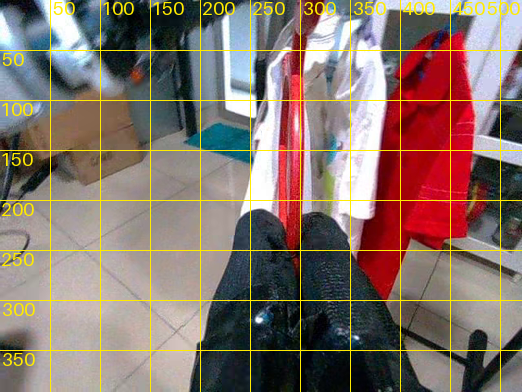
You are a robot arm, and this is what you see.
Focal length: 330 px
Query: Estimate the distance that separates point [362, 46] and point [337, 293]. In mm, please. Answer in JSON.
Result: {"result_mm": 651}
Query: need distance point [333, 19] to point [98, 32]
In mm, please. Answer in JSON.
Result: {"result_mm": 511}
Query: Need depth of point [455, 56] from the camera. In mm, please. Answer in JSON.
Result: {"result_mm": 481}
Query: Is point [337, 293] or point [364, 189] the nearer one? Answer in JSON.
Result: {"result": "point [337, 293]"}
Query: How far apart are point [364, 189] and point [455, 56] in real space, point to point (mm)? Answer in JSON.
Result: {"result_mm": 234}
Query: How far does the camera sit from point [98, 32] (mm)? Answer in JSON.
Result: {"result_mm": 179}
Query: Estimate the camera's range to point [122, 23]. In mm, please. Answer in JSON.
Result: {"result_mm": 184}
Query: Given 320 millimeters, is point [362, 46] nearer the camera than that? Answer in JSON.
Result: {"result": false}
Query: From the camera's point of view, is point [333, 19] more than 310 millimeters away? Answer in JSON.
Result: {"result": true}
